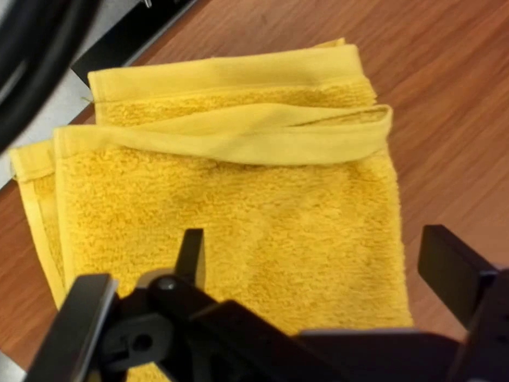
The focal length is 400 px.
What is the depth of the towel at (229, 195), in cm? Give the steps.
Physical span ~ 18.4 cm
Opposite edges: (26, 215), (396, 180)
Span in pixels = sqrt((396 - 26)**2 + (215 - 180)**2) = 372 px
Distance = focal length * physical span / span in pixels = 400 * 18.4 / 372 = 19.8 cm
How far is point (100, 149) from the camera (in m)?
0.189
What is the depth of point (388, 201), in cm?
20.3
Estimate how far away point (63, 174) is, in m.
0.188
